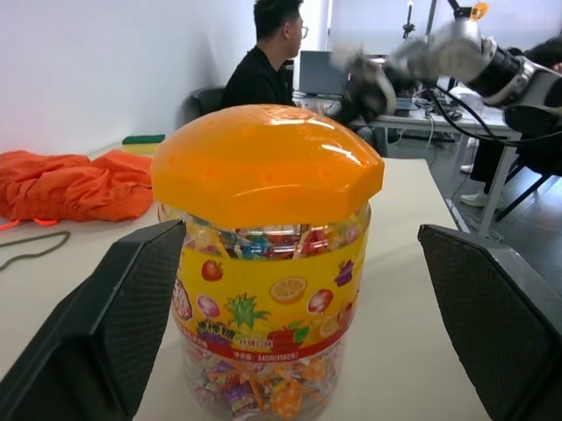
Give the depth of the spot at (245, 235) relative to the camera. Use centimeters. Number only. 16.0
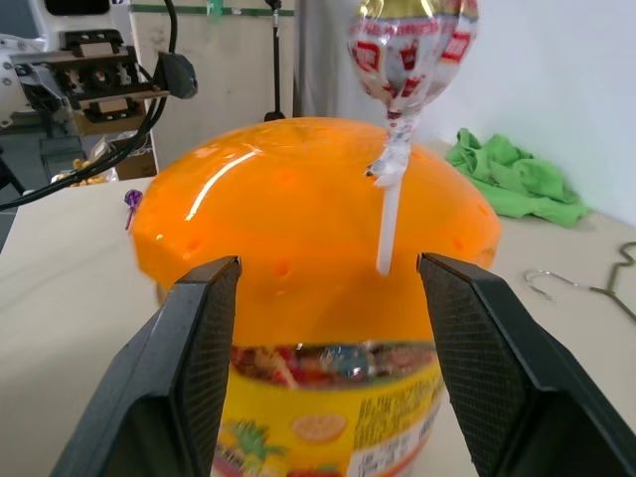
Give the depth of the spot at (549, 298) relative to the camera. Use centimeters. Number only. 40.3
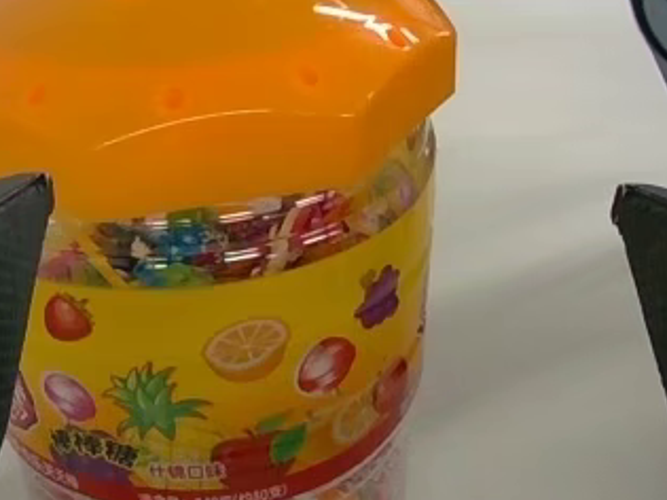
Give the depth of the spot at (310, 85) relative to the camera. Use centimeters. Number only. 16.0
